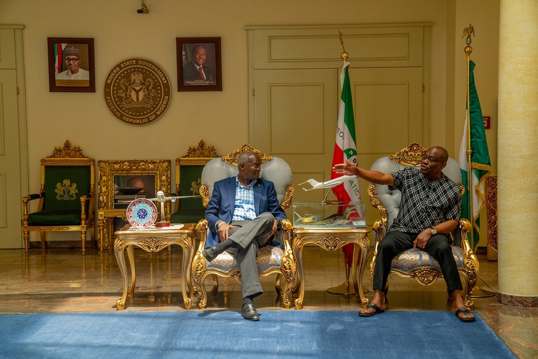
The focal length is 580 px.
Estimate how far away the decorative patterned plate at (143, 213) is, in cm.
434.4
